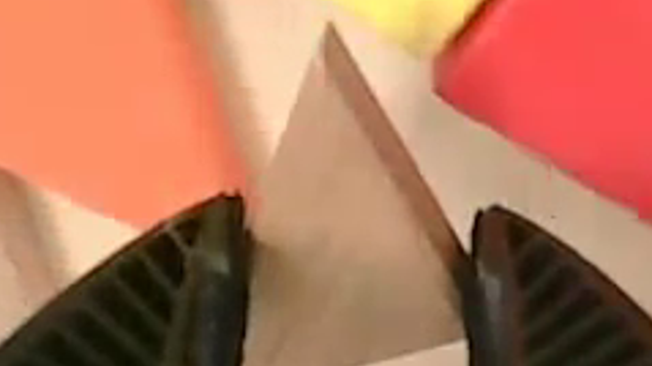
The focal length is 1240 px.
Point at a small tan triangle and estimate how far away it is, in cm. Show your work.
Pixel: (356, 241)
Endpoints: (254, 209), (452, 230)
Apparent size = sqrt((452 - 254)^2 + (230 - 209)^2) = 199 px
Physical size: about 2.0 cm
Distance = focal length * physical size / apparent size = 1240 * 2.0 / 199 = 12.5 cm
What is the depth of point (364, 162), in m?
0.119
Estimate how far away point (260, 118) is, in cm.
14.6
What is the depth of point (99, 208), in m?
0.147
